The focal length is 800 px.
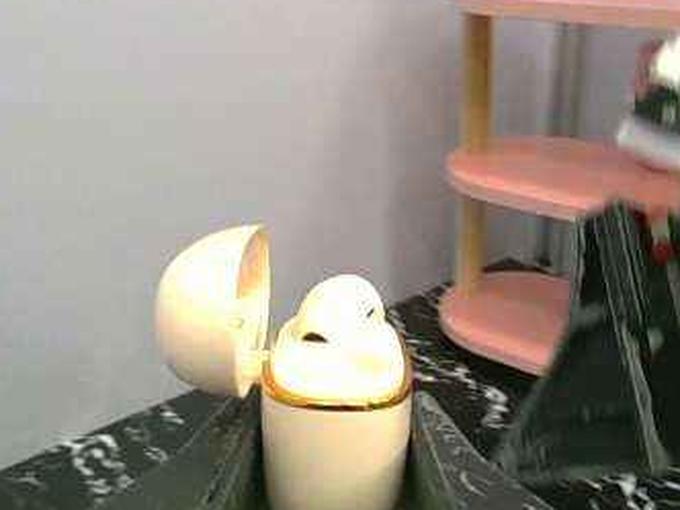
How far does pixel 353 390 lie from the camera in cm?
11.0

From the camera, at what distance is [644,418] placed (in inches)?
11.06

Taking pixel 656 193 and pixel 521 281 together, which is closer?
pixel 656 193

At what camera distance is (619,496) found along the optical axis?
641 millimetres

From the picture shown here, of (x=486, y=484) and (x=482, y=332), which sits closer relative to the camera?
(x=486, y=484)

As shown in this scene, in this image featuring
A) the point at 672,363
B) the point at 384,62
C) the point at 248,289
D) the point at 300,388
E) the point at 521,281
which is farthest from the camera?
the point at 521,281

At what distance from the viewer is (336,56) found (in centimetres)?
78.4

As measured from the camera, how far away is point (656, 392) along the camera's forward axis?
0.29 meters

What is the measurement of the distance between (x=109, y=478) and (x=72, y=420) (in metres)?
0.08

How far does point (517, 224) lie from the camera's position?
1.05 m

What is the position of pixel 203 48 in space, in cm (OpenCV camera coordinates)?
(-11.6, -17.6, 69.4)

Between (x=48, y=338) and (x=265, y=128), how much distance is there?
0.900ft

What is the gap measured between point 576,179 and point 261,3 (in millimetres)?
331

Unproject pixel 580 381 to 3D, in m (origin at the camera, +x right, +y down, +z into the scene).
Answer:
(0.094, 0.050, 0.308)

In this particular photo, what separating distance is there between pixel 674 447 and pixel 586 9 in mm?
435

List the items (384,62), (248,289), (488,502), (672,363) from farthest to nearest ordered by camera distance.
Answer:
(384,62) → (672,363) → (248,289) → (488,502)

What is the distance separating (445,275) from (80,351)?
466 mm

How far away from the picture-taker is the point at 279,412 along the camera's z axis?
0.366ft

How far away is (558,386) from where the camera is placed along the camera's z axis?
316mm

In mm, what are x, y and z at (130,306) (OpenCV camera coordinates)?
(-193, 48, 733)

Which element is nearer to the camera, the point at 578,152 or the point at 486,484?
the point at 486,484

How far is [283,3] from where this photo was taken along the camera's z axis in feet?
2.38

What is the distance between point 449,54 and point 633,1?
0.26m
